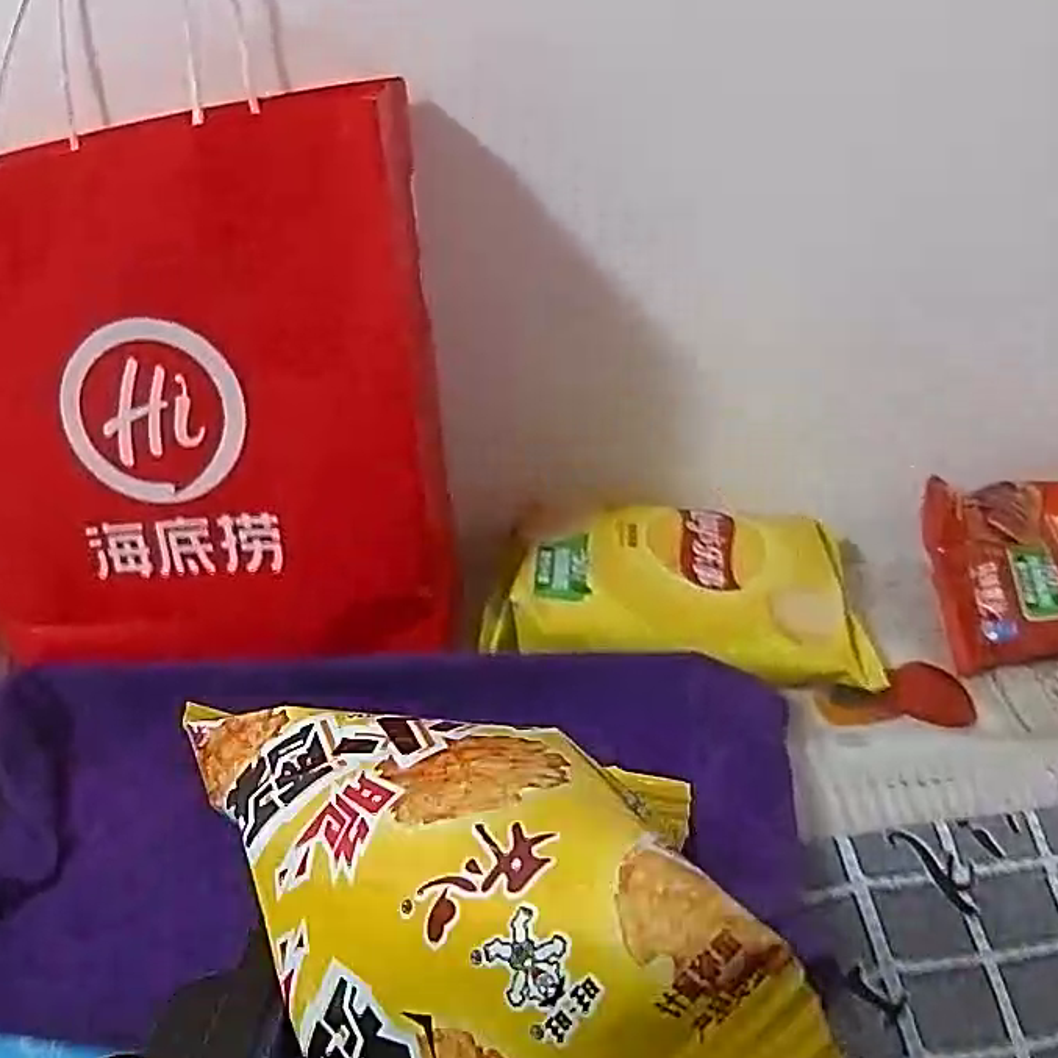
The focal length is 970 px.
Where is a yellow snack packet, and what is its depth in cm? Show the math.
Location: (746, 591)
Endpoints: (508, 577), (851, 605)
Apparent size = √((851 − 508)² + (605 − 577)²) = 344 px
Physical size ≈ 16.7 cm
Distance from the camera = focal length × physical size / apparent size = 970 × 16.7 / 344 = 47.1 cm
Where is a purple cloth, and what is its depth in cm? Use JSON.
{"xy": [102, 894], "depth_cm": 36.0}
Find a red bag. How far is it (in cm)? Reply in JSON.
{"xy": [163, 338], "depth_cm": 35.5}
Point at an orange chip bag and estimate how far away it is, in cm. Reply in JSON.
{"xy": [1040, 571], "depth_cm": 44.4}
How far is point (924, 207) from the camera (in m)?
0.418
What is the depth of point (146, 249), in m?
0.331
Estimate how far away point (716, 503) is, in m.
0.523
